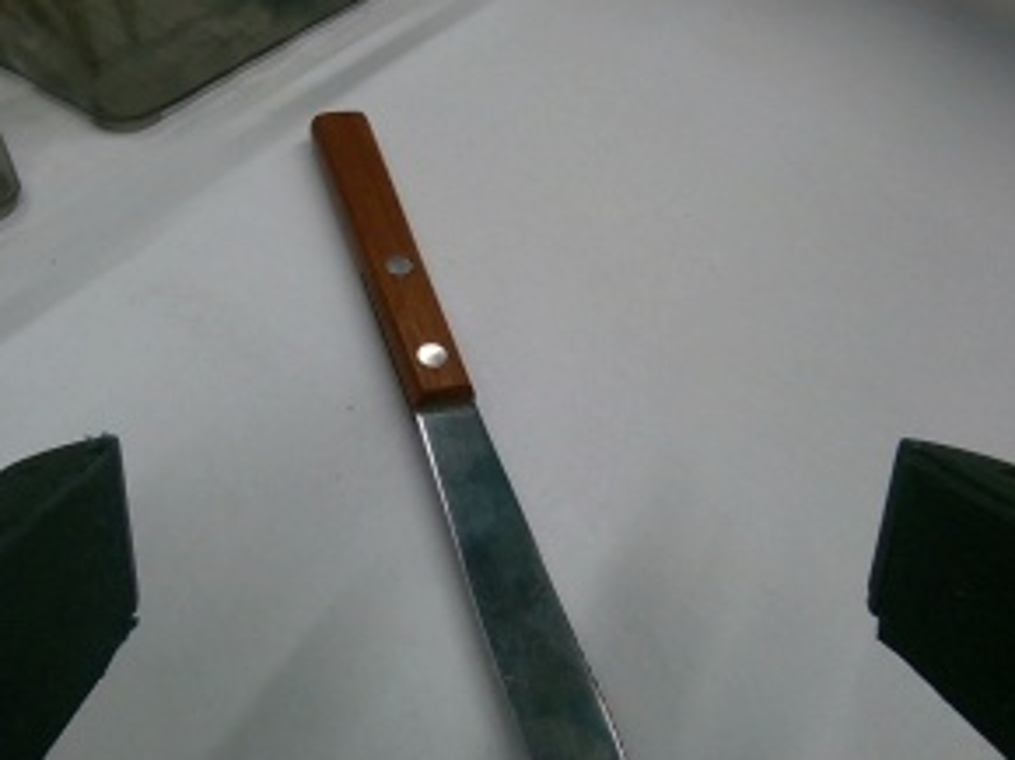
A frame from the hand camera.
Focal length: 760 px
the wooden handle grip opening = 1.3 centimeters.
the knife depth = 12.2 centimeters.
